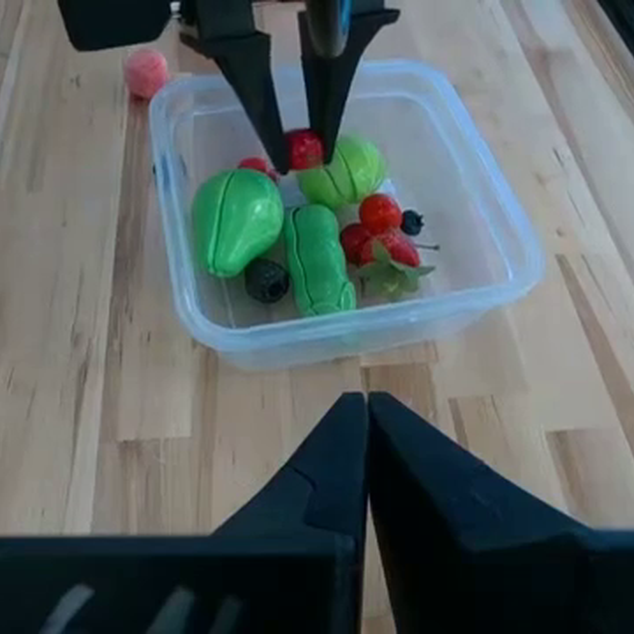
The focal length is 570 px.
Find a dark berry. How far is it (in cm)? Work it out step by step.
Pixel: (265, 275)
Endpoints: (245, 281), (289, 281)
Apparent size = 289 - 245 = 44 px
Actual size ≈ 2.5 cm
Depth = focal length * actual size / apparent size = 570 * 2.5 / 44 = 32.4 cm
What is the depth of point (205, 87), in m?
0.312
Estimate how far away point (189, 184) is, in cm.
33.7
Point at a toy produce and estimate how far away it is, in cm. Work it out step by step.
Pixel: (238, 203)
Endpoints: (237, 169), (237, 273)
Apparent size = 273 - 169 = 104 px
Actual size ≈ 5.6 cm
Depth = focal length * actual size / apparent size = 570 * 5.6 / 104 = 30.7 cm
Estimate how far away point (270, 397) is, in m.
0.295
